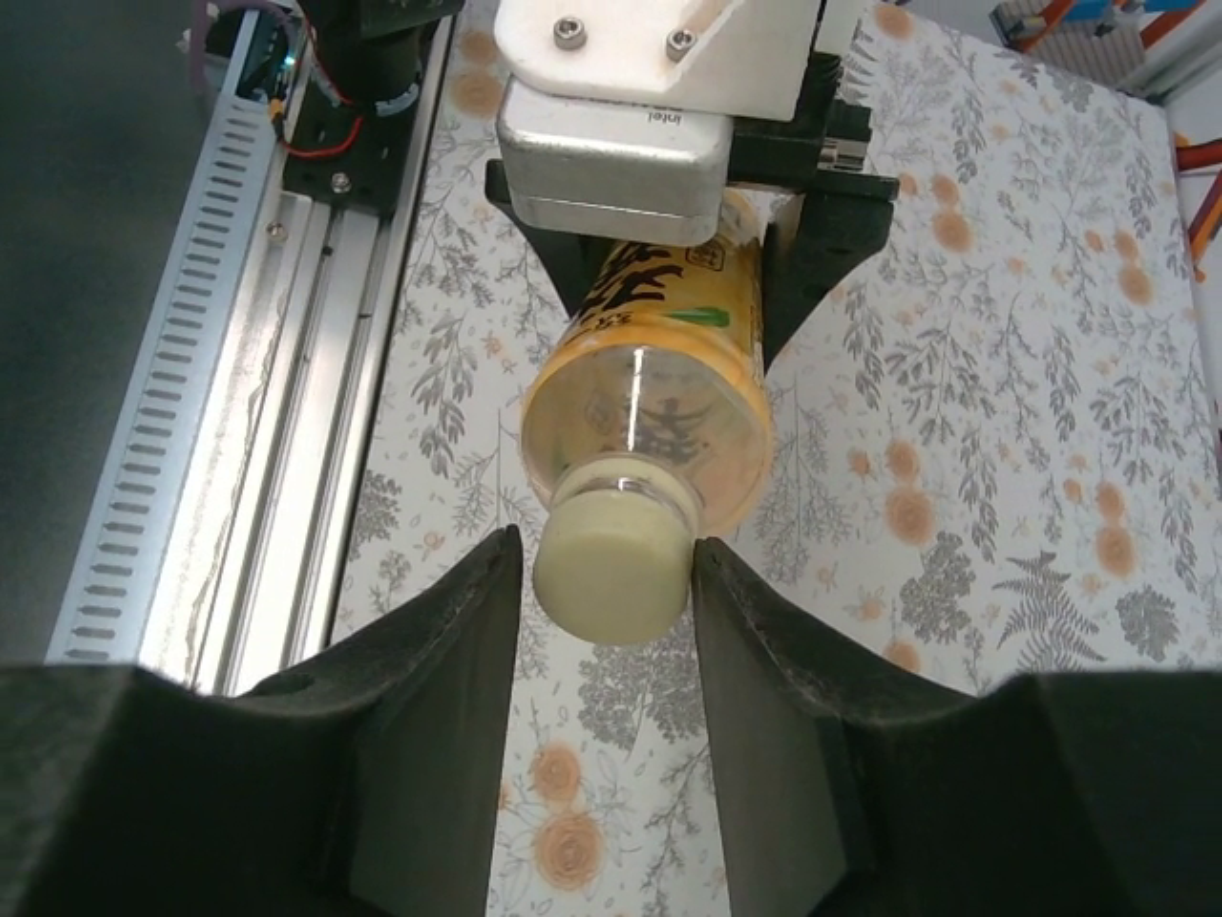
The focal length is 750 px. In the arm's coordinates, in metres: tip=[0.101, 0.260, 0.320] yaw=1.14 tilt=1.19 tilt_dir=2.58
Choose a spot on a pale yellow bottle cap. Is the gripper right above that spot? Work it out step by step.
Pale yellow bottle cap: at (611, 560)
Spot straight below the gripper: (605, 552)
Gap right in the image ≈ -0.003 m
Gap up in the image ≈ -0.003 m
Image right, in the arm's axes = (cos(yaw), sin(yaw)) = (cos(1.14), sin(1.14)) = (0.418, 0.909)
Image up, in the arm's axes = (-sin(yaw), cos(yaw)) = (-0.909, 0.418)
Move = gap right * image right + gap up * image up = -0.003 * (0.418, 0.909) + (-0.003) * (-0.909, 0.418) = (0.001, -0.004) m
New position = tip + move = (0.101, 0.260) + (0.001, -0.004) = (0.102, 0.256) m
Distance to move = sqrt(0.001^2 + (-0.004)^2) = 0.004 m
Lined up (within 0.02 m)? 0.004 < 0.02, so yes
